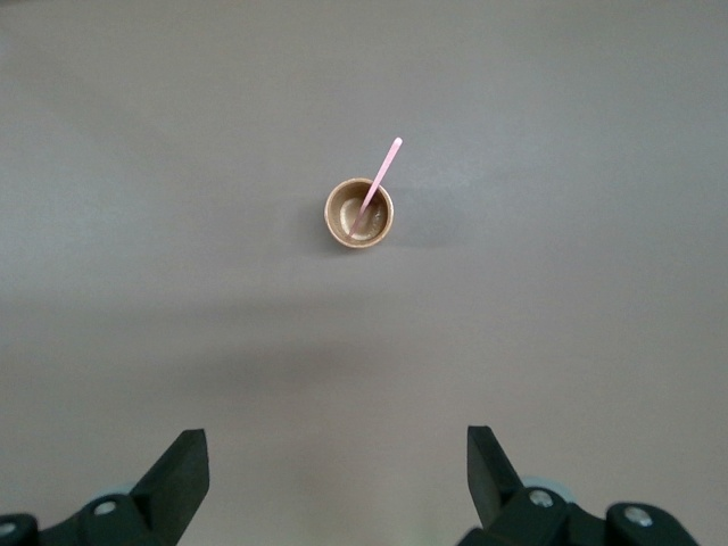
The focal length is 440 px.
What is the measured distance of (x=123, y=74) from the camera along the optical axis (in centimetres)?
62.3

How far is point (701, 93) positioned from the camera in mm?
606

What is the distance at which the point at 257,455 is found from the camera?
2.230ft

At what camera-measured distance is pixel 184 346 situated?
66.4 cm

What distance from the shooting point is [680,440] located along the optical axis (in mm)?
660

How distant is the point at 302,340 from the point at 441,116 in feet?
1.253

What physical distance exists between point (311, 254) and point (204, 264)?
0.160m

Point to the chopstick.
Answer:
[382, 171]

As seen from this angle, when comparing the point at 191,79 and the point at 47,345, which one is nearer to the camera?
the point at 191,79

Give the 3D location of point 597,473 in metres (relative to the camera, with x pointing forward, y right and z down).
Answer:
(0.669, 0.354, 0.306)

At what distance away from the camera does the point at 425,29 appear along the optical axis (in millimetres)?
607

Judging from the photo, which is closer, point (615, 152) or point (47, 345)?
point (615, 152)

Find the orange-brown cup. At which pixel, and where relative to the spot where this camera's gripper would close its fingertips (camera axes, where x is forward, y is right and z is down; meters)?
(361, 215), offset (0.416, 0.003, -0.138)

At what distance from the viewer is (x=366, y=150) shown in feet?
2.056

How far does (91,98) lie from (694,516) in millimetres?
1098

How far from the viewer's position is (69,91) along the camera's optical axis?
24.71 inches

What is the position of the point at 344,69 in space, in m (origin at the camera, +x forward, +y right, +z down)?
(0.616, -0.032, -0.288)

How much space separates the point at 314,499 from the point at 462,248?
0.451 meters
